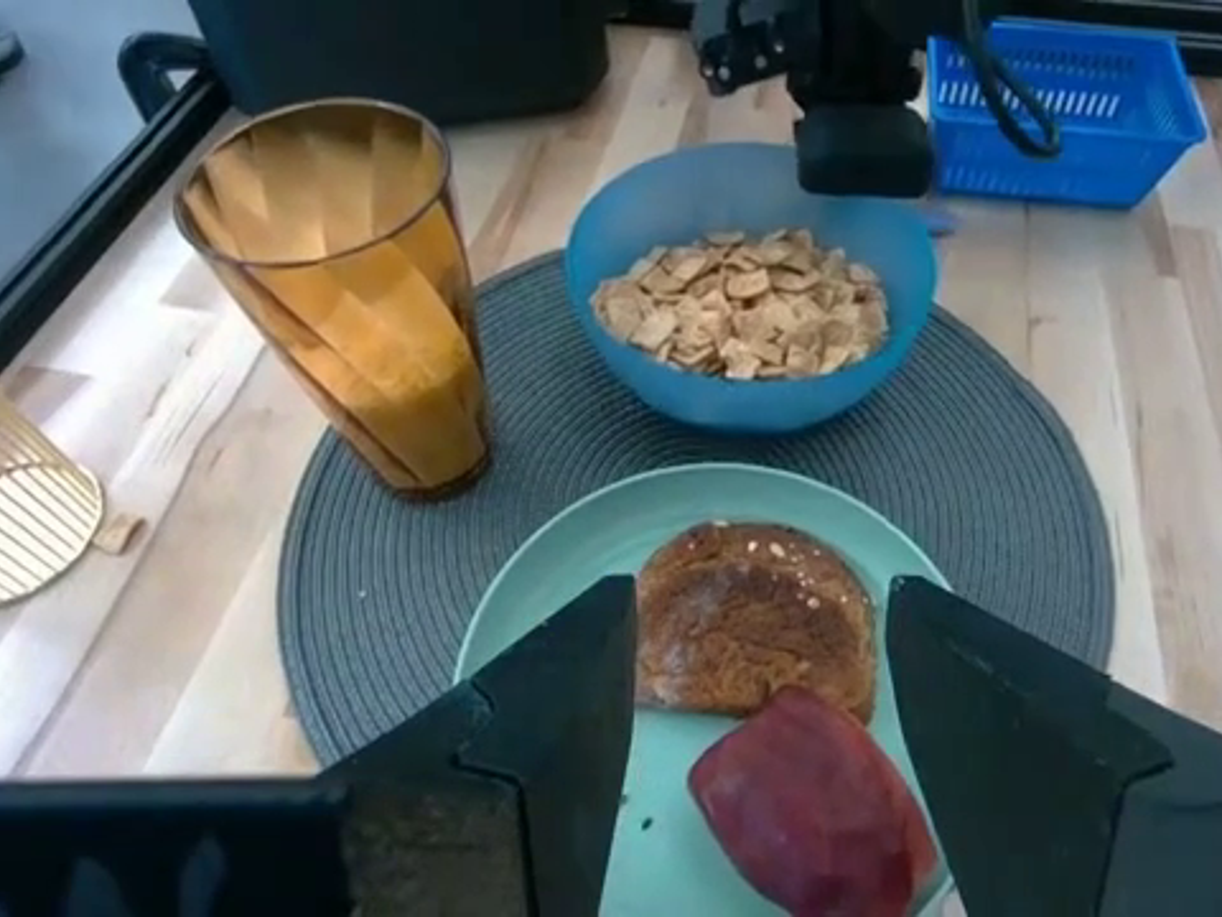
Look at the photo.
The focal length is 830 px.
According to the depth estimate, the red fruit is 26 cm from the camera.
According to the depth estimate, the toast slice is 32 cm from the camera.
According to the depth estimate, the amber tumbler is 27 cm from the camera.
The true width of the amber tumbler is 8 cm.
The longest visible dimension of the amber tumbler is 14 cm.
